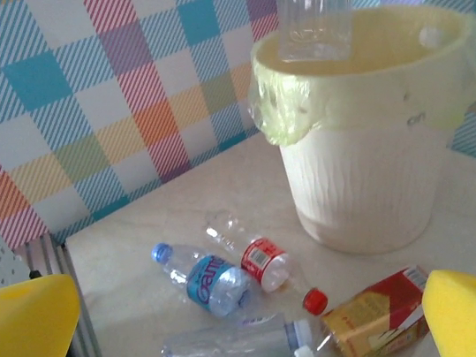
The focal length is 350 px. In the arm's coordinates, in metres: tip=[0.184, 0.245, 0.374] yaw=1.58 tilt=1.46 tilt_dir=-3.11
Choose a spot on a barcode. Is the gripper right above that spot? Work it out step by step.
Barcode: pixel (413, 274)
Where the gripper would land: below the image
Error right in the image ~ 0.145 m
Error up in the image ~ 0.213 m
Image right, in the arm's axes = (cos(yaw), sin(yaw)) = (cos(1.58), sin(1.58)) = (-0.009, 1.000)
Image up, in the arm's axes = (-sin(yaw), cos(yaw)) = (-1.000, -0.009)
Move = error right * image right + error up * image up = 0.145 * (-0.009, 1.000) + 0.213 * (-1.000, -0.009) = (-0.214, 0.143) m
Target = tip + move = (0.184, 0.245) + (-0.214, 0.143) = (-0.030, 0.388) m
Distance to move = sqrt((-0.214)**2 + 0.143**2) = 0.257 m
Lined up (within 0.02 m)? 0.257 >= 0.02, so no
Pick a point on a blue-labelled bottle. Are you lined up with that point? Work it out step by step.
Blue-labelled bottle: pixel (222, 287)
Where the gripper would land: below the image
Error right in the image ~ -0.092 m
Error up in the image ~ 0.236 m
Image right, in the arm's axes = (cos(yaw), sin(yaw)) = (cos(1.58), sin(1.58)) = (-0.009, 1.000)
Image up, in the arm's axes = (-sin(yaw), cos(yaw)) = (-1.000, -0.009)
Move = error right * image right + error up * image up = -0.092 * (-0.009, 1.000) + 0.236 * (-1.000, -0.009) = (-0.235, -0.094) m
Target = tip + move = (0.184, 0.245) + (-0.235, -0.094) = (-0.051, 0.151) m
Distance to move = sqrt((-0.235)**2 + (-0.094)**2) = 0.253 m
Lined up (within 0.02 m)? 0.253 >= 0.02, so no
